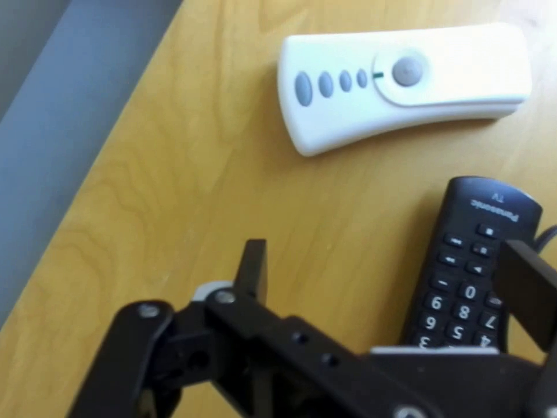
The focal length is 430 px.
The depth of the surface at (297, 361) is 3 in.
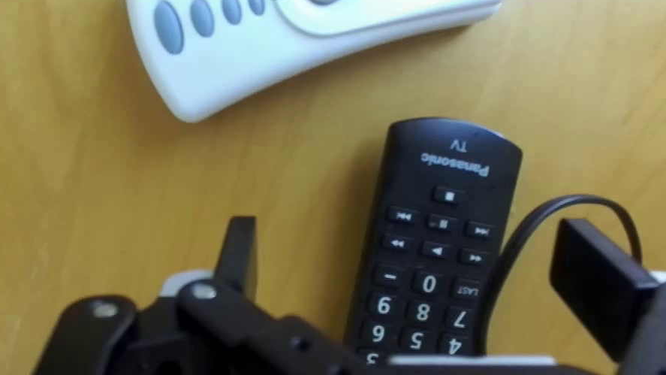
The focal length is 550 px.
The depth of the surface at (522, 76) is 9 in.
